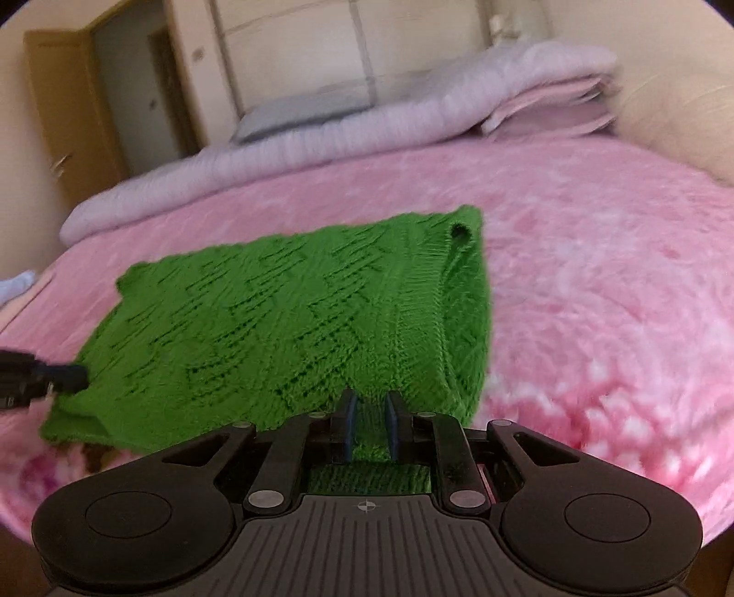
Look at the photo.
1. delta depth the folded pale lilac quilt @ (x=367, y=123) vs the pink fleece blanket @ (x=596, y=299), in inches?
20 in
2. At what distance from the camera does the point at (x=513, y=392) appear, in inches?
6 in
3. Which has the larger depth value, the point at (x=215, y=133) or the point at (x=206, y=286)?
the point at (x=215, y=133)
